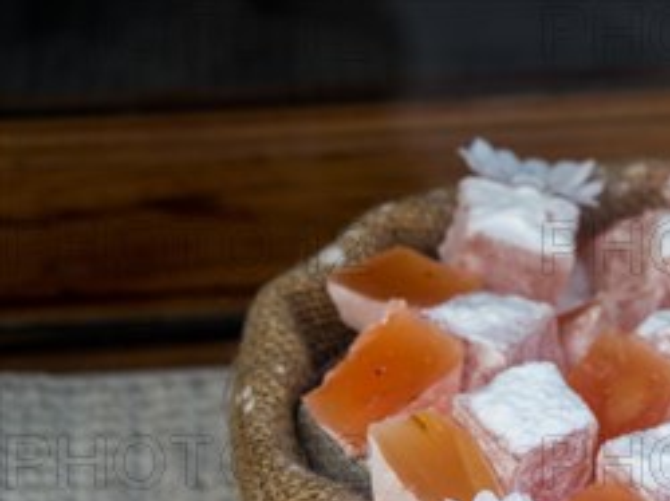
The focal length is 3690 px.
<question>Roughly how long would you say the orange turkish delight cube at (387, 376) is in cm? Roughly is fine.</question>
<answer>4cm</answer>
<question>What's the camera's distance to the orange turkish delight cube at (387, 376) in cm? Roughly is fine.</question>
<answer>100cm</answer>
